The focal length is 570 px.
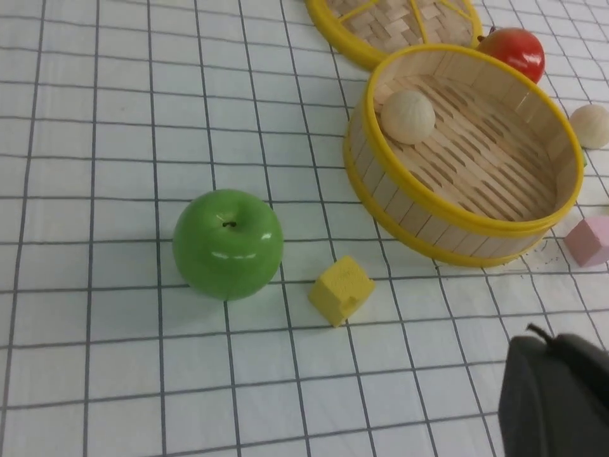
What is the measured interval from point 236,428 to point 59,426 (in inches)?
4.43

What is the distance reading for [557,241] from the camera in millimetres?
580

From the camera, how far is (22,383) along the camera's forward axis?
380 millimetres

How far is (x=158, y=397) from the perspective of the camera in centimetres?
39.5

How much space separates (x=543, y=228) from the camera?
49.4 centimetres

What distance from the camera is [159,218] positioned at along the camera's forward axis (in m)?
0.473

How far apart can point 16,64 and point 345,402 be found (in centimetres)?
40.8

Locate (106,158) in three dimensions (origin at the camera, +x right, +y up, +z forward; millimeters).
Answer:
(-167, 59, 492)

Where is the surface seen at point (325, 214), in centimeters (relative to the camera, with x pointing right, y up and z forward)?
(1.9, 1.2, 51.9)

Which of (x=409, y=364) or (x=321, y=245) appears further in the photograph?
(x=321, y=245)

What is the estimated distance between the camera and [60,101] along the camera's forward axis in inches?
20.12

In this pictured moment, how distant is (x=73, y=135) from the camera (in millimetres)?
496

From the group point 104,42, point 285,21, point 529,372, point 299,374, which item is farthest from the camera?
point 285,21

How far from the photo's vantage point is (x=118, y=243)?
1.479ft

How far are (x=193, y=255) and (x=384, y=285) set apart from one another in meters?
0.176

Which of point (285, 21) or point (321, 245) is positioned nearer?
point (321, 245)

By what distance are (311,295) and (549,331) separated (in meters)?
0.225

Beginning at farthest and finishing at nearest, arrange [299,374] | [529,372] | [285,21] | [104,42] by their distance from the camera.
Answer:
1. [285,21]
2. [104,42]
3. [299,374]
4. [529,372]

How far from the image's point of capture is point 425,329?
47.9 cm

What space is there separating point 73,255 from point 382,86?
0.317m

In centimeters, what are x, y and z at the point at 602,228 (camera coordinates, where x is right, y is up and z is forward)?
(28.9, 0.0, 55.0)

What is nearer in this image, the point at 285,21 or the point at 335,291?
the point at 335,291

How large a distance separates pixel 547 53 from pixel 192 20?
483 mm
